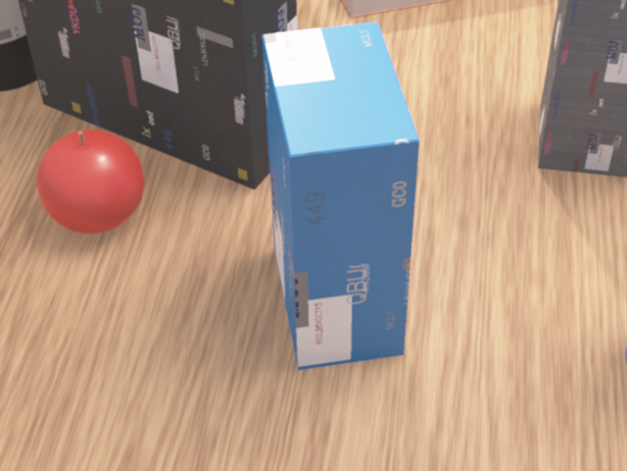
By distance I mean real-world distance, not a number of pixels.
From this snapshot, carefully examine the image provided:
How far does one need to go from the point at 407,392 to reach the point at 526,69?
0.971ft

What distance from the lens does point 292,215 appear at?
1.741 ft

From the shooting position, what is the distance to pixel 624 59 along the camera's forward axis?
656 millimetres

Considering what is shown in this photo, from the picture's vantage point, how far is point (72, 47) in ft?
2.360

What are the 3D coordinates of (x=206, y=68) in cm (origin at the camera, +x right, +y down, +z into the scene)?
(-6.3, -9.9, 66.4)

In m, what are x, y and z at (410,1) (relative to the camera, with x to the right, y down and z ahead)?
(0.074, -0.177, 0.850)

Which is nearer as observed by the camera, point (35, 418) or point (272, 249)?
point (35, 418)

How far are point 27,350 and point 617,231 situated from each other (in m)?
0.359

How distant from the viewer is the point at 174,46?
666mm

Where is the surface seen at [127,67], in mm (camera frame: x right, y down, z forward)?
(-116, -105, 703)

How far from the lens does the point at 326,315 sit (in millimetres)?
589

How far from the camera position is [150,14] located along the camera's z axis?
65.9 centimetres

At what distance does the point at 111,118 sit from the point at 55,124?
45 millimetres

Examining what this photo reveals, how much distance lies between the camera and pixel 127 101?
726 mm

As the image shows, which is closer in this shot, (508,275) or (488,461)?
(488,461)

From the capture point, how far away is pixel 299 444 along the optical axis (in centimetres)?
58.7

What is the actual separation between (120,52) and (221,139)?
0.082 m

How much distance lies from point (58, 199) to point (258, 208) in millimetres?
125

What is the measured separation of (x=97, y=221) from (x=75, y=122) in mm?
128

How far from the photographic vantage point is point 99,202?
65.6cm
